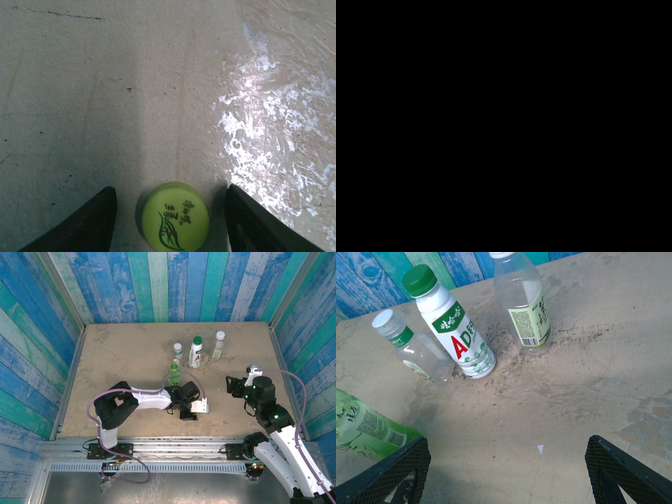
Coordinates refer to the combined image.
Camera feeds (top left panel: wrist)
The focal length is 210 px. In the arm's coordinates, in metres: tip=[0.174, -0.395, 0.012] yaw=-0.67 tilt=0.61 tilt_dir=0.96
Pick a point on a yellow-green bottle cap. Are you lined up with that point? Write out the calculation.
Yellow-green bottle cap: pixel (175, 215)
Where the gripper would land if lowered vertically: (170, 197)
Offset right in the image ~ 0.002 m
Offset up in the image ~ -0.006 m
Image right, in the arm's axes = (cos(yaw), sin(yaw)) = (cos(-0.67), sin(-0.67)) = (0.784, -0.621)
Image up, in the arm's axes = (-sin(yaw), cos(yaw)) = (0.621, 0.784)
Move = offset right * image right + offset up * image up = 0.002 * (0.784, -0.621) + (-0.006) * (0.621, 0.784) = (-0.002, -0.006) m
New position = tip + move = (0.174, -0.395) + (-0.002, -0.006) = (0.172, -0.401) m
Length of the move = sqrt((-0.002)**2 + (-0.006)**2) = 0.006 m
Lined up (within 0.02 m)? 0.006 < 0.02, so yes
